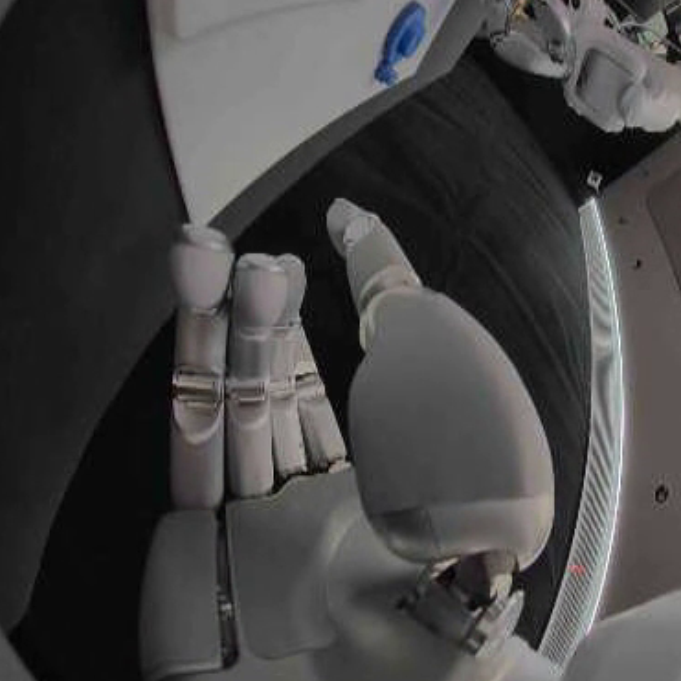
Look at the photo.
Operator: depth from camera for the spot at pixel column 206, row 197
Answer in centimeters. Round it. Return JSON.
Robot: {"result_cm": 14}
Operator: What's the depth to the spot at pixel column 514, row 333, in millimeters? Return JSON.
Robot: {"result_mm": 981}
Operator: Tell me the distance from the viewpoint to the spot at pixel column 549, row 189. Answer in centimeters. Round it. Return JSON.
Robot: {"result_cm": 154}
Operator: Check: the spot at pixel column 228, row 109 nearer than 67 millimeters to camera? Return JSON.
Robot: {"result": false}
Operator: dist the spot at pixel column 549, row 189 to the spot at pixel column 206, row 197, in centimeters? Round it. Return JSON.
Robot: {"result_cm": 260}
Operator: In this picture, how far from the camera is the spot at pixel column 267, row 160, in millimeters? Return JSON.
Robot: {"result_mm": 169}
